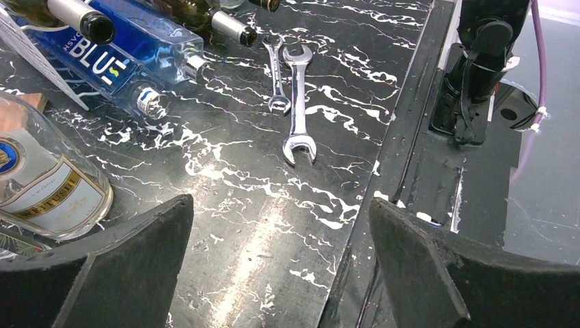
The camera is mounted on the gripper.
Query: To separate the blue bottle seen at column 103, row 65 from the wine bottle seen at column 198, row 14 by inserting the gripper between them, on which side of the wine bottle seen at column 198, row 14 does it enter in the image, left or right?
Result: left
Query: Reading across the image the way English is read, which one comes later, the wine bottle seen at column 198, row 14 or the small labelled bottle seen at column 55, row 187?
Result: the wine bottle
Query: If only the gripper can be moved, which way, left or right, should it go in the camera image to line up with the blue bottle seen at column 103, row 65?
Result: left
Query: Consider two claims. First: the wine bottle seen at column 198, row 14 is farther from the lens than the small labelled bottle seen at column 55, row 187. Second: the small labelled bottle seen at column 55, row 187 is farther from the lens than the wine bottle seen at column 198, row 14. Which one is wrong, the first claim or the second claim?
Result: the second claim
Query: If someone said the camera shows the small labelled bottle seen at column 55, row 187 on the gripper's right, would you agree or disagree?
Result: disagree
